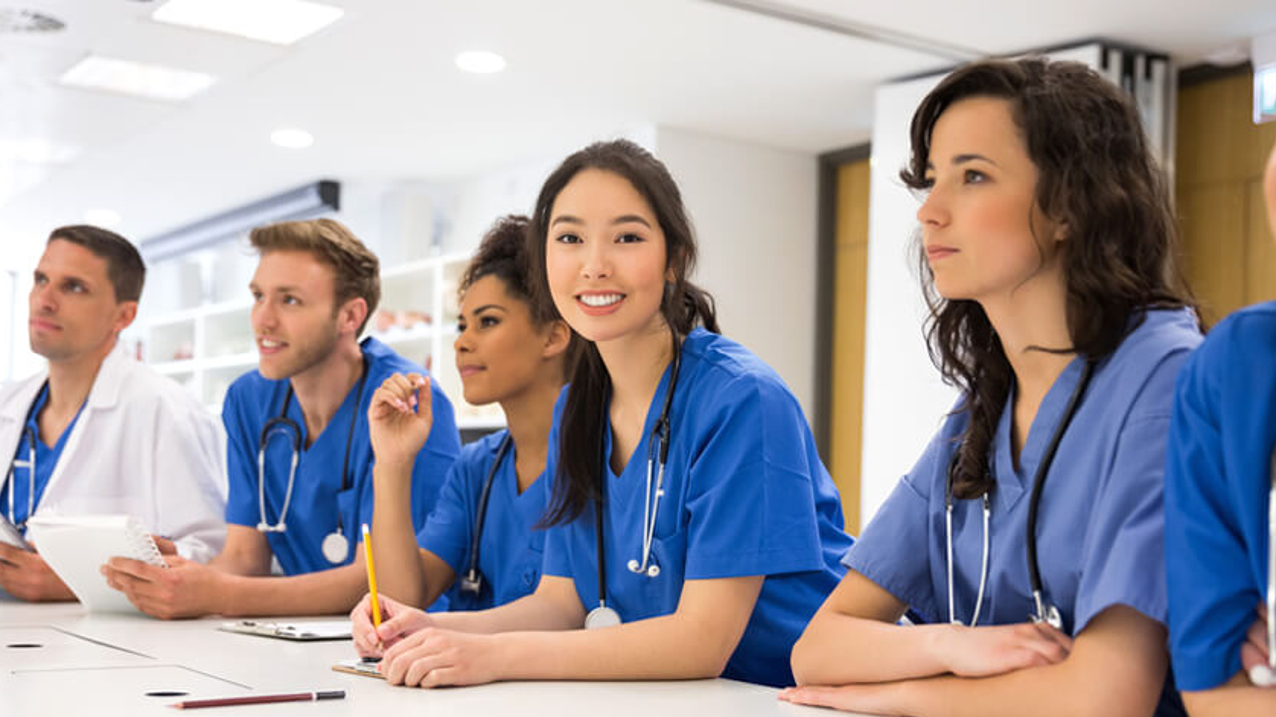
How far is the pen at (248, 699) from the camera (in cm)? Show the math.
Edges: (171, 706), (346, 694)
Real span parallel to the image plane ≈ 19.2 cm
Span in the image = √((346 - 171)² + (706 - 694)²) = 175 px
Focal length ≈ 1340 px
Depth = focal length · real span / span in the image = 1340 · 19.2 / 175 = 147.0 cm
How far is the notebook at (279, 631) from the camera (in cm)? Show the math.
Edges: (222, 629), (351, 631)
Real span parallel to the image plane ≈ 20.8 cm
Span in the image = √((351 - 222)² + (631 - 629)²) = 129 px
Depth = focal length · real span / span in the image = 1340 · 20.8 / 129 = 216.1 cm
